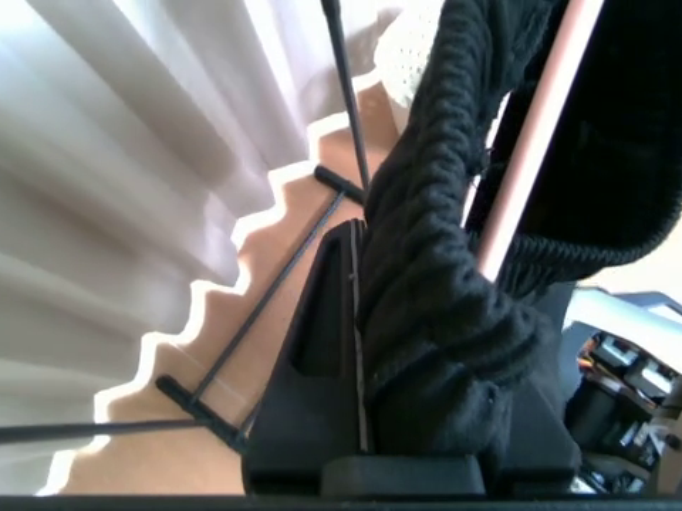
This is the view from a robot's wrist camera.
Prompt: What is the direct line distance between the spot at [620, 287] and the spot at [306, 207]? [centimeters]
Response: I'd say 93.3 cm.

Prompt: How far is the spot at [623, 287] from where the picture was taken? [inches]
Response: The depth is 49.7 in.

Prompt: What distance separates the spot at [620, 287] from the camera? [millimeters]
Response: About 1262 mm.

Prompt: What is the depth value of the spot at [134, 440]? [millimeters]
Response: 1325 mm from the camera.

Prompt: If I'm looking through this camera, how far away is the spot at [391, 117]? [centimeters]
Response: Roughly 152.4 cm.

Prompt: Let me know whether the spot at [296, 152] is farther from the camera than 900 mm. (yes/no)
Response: yes

